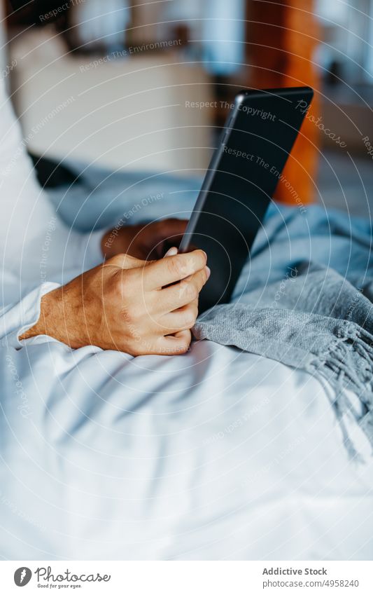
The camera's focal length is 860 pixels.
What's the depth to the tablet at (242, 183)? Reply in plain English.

It's roughly 31.1 inches from the lens.

